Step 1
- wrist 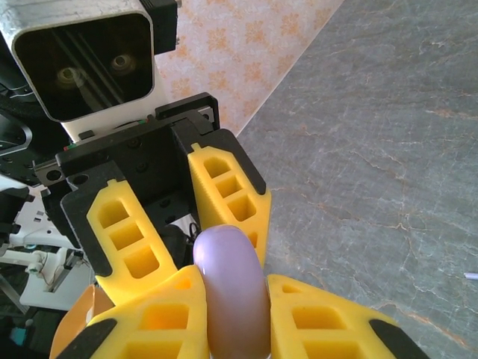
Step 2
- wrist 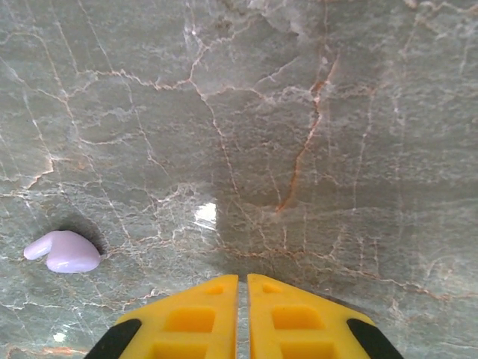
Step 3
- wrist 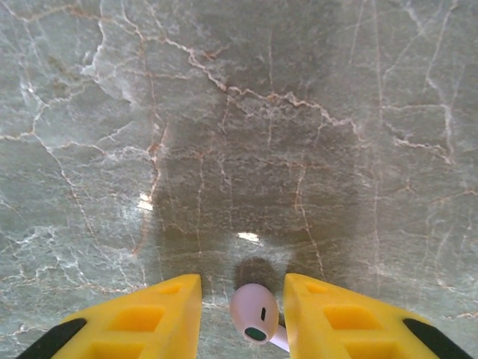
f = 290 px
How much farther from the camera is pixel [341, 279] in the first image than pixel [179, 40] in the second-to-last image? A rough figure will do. 320 mm
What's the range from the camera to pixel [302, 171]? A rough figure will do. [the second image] 79 mm
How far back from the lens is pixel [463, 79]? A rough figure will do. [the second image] 62 mm
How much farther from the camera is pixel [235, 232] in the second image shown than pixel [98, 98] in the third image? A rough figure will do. 20 mm
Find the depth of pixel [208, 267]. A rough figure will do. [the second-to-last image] 100 mm
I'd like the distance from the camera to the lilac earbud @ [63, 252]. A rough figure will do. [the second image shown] 98 mm
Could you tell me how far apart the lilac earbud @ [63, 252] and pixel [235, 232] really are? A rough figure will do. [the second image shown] 59 mm
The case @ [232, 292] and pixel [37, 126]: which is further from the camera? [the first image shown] pixel [37, 126]
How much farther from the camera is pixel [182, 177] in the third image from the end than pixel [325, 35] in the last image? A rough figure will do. 99 mm
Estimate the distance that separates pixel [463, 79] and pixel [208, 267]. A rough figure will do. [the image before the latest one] 88 mm
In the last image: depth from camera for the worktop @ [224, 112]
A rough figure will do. 71 mm
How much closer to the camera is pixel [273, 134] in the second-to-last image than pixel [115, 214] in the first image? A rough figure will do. 42 mm
